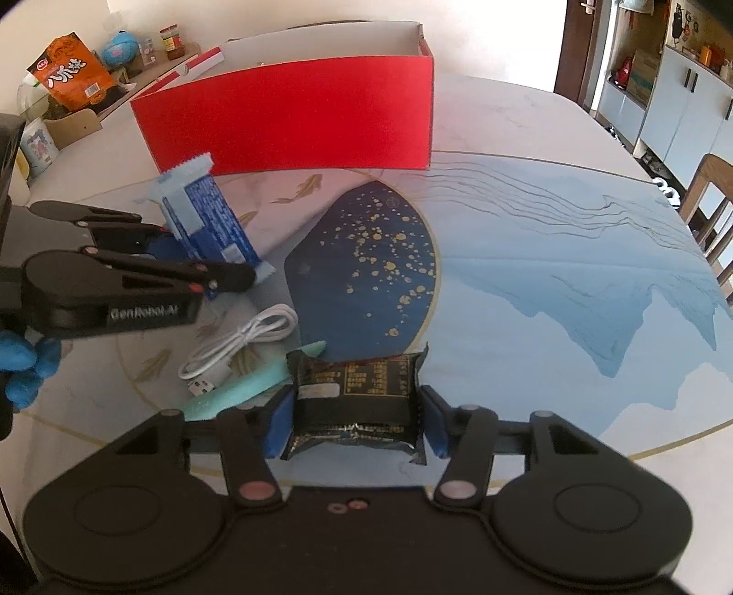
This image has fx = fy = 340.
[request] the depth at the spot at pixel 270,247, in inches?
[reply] 9.3 in
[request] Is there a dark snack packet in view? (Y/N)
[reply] Y
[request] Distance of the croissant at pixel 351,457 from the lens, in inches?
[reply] I don't see any croissant in this image.
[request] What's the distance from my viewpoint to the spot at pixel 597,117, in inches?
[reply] 76.3 in
